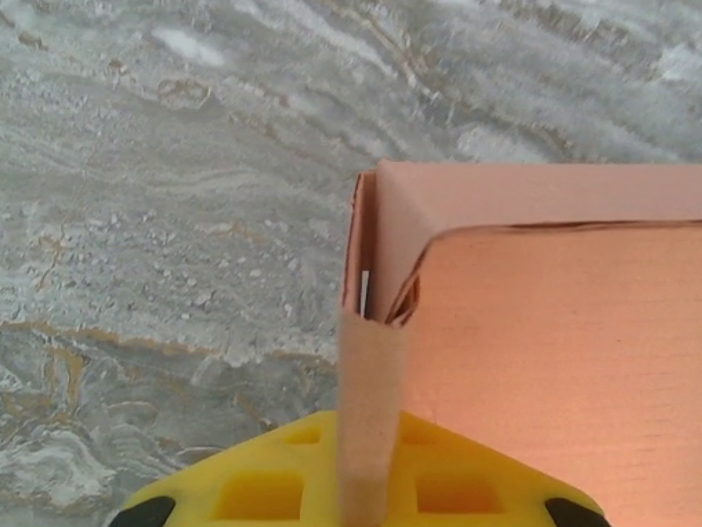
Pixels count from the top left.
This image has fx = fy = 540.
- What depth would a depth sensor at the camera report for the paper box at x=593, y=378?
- 4.2 inches.
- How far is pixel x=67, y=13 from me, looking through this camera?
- 9.0 inches.
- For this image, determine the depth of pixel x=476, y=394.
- 4.1 inches.
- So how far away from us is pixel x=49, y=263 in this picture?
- 7.6 inches.
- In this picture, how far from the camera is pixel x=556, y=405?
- 4.2 inches.
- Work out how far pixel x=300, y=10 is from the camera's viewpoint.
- 10.7 inches.
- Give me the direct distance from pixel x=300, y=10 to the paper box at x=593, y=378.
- 9.3 inches.
